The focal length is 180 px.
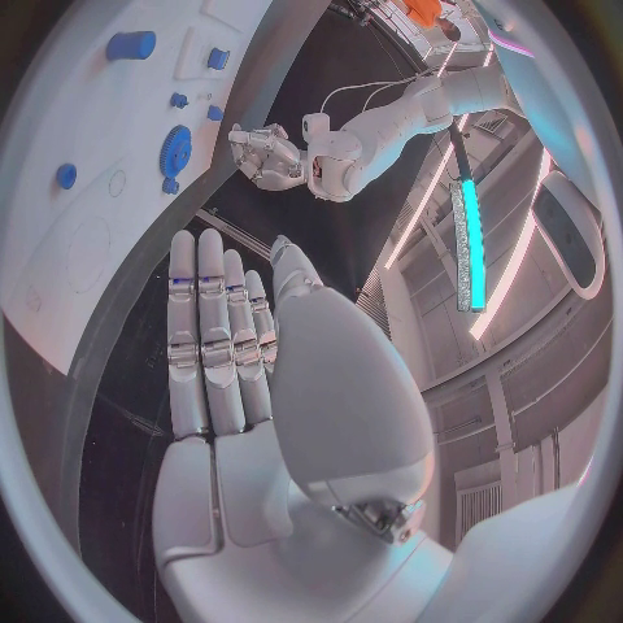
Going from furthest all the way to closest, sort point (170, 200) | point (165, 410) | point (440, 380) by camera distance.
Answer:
point (440, 380) → point (165, 410) → point (170, 200)

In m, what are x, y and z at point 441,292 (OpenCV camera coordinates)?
(2.212, -0.239, 2.335)

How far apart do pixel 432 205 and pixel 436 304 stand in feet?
5.25

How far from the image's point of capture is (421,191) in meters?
2.58

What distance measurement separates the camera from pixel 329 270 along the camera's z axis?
1.33 metres

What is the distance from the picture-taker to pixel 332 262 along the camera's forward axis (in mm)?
1312

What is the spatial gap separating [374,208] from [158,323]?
1469 millimetres

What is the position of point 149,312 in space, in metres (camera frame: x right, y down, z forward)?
(-0.690, 0.004, 0.595)

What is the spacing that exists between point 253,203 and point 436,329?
278.1 cm

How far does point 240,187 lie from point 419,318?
2.88 metres

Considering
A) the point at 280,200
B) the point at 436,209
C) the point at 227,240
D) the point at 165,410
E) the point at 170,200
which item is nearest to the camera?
the point at 170,200

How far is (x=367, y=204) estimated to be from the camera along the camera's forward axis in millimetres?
1157

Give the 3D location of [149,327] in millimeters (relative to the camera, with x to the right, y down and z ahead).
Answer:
(-696, 60, 599)

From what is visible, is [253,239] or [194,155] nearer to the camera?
[194,155]

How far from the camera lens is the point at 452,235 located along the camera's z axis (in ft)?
7.16

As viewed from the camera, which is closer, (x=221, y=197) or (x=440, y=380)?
(x=221, y=197)

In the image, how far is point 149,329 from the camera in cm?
60.0

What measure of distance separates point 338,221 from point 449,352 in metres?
2.23

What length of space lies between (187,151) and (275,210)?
3.042ft

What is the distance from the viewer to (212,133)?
0.24 m

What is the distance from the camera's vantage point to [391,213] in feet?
4.02

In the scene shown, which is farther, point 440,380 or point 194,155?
point 440,380

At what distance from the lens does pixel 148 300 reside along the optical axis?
1.923ft
